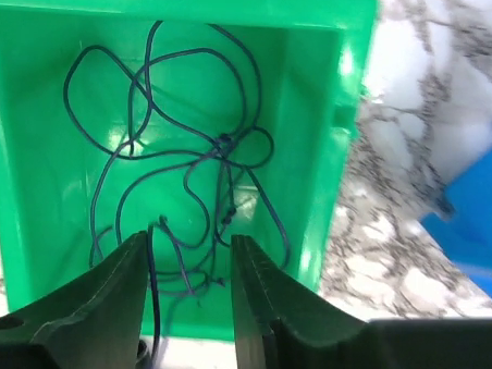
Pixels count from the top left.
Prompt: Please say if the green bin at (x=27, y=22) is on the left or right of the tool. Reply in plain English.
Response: To grasp the green bin at (x=27, y=22), the jaws have to slide left.

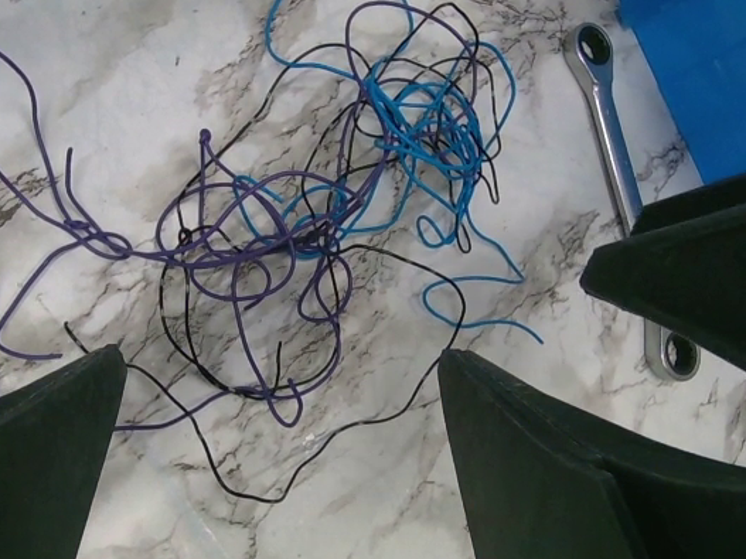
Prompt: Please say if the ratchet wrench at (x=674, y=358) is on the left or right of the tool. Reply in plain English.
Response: To grasp the ratchet wrench at (x=674, y=358), the jaws have to slide right.

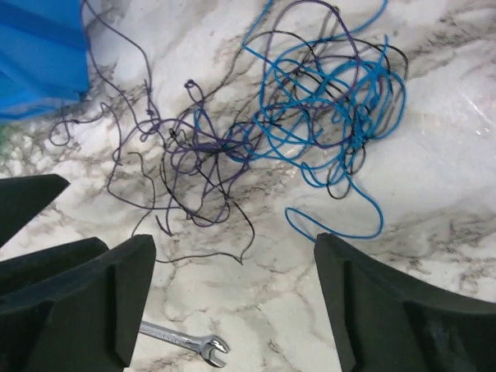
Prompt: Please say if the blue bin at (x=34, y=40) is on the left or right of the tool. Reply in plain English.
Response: To grasp the blue bin at (x=34, y=40), the jaws have to slide left.

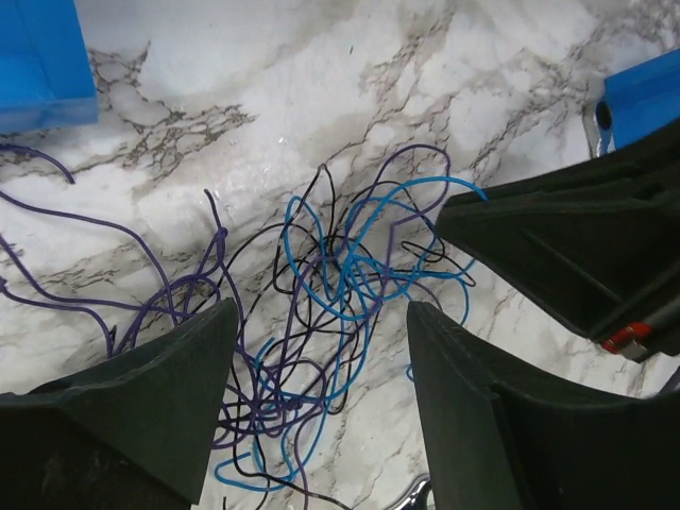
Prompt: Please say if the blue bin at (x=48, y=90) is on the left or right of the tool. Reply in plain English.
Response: To grasp the blue bin at (x=48, y=90), the jaws have to slide left.

